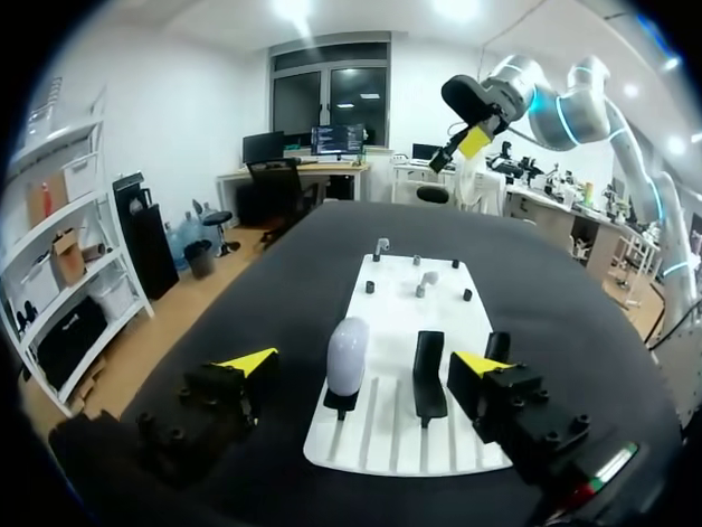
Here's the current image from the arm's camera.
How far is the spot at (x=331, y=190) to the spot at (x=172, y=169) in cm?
~164cm.
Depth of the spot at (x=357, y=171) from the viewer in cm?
~197cm.
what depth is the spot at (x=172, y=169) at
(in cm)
~165cm.
